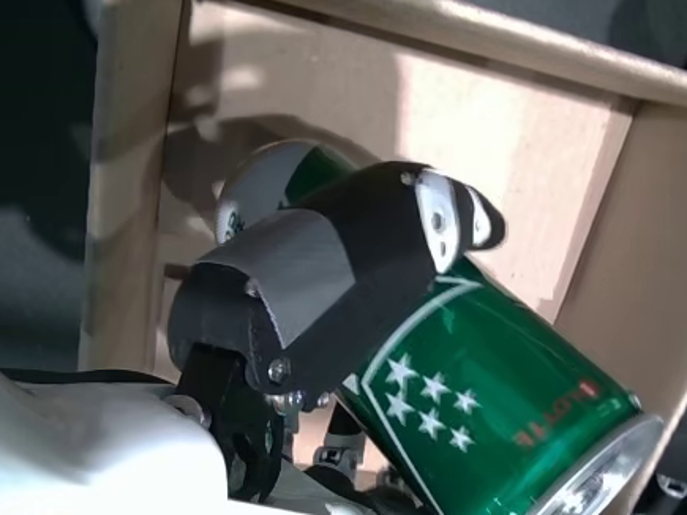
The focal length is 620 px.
Query: Range to the spot at [261, 141]?
Result: 236 millimeters
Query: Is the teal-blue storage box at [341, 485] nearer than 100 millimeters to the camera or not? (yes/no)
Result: No teal-blue storage box in this image
Query: what depth is the open cardboard box at [141, 152] at
Result: 195 millimeters
